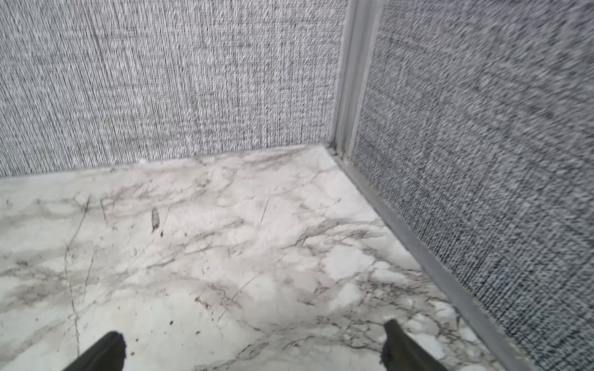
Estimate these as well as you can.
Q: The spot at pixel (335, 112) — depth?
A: 49.3 cm from the camera.
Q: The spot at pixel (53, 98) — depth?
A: 35.8 cm from the camera.
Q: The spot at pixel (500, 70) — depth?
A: 31.4 cm from the camera.
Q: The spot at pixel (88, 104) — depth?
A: 37.6 cm from the camera.
